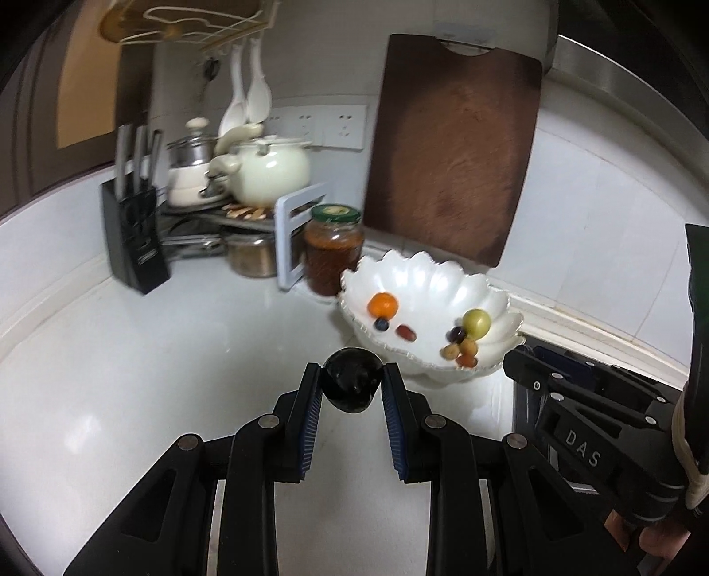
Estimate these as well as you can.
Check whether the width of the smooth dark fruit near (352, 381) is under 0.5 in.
No
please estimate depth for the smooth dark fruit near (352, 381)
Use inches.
4.3 in
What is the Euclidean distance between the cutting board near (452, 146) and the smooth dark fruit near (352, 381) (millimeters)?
416 mm
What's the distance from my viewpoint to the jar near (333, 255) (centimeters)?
42.0 cm
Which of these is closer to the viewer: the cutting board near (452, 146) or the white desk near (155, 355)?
The white desk
